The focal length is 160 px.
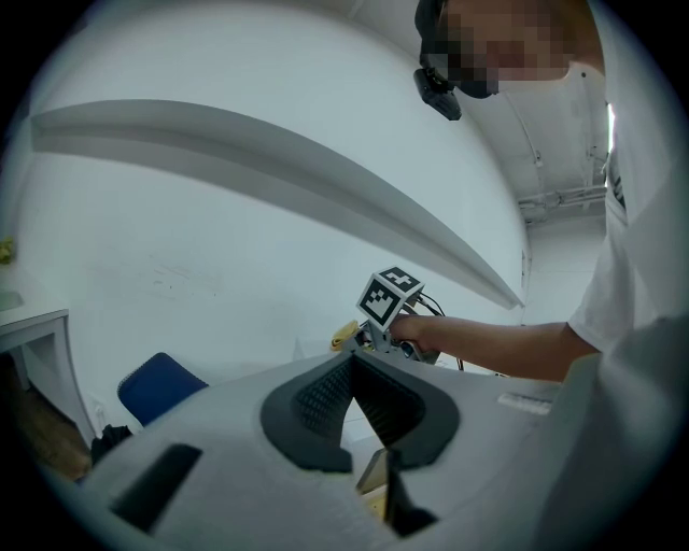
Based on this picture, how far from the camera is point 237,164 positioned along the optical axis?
41.8 cm

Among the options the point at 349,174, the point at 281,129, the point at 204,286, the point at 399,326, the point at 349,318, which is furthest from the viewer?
the point at 349,318

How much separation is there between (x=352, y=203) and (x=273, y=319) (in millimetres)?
506

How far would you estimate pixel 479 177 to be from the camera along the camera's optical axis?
84.5 cm

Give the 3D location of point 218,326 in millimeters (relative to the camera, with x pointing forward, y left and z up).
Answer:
(397, 380, -155)

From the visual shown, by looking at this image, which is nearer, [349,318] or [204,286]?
[204,286]

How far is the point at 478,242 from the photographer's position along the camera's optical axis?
0.787 m

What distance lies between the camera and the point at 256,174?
1.477ft

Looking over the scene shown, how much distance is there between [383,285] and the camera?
0.227 m

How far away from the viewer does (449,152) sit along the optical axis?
0.668m

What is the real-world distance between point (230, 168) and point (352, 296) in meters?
0.620

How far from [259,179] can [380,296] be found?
534 millimetres

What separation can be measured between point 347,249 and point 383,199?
24.0cm

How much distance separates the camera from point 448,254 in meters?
0.914

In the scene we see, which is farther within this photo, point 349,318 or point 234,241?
point 349,318

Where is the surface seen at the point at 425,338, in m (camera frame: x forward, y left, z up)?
(0.226, -0.123, -0.099)

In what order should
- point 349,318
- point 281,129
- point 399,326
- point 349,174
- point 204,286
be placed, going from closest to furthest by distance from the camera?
1. point 399,326
2. point 281,129
3. point 204,286
4. point 349,174
5. point 349,318

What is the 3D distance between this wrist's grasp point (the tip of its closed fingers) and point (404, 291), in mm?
130

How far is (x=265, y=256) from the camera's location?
1.539 ft

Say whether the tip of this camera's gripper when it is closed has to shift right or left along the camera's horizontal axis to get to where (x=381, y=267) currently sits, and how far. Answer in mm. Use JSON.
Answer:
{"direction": "right", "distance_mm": 141}

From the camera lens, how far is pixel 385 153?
0.475m

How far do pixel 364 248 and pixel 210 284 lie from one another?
21.29 inches

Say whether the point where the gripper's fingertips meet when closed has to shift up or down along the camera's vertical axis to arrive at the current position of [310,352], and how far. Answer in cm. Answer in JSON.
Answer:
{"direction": "down", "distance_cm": 10.9}

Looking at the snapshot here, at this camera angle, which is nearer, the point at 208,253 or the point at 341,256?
the point at 208,253

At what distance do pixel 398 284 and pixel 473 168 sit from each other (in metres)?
1.207

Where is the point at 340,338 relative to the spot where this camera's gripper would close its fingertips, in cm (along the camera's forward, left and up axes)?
(21.5, 1.9, -8.0)

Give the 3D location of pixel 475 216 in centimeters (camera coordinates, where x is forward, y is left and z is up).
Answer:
(77.1, -75.3, 33.7)
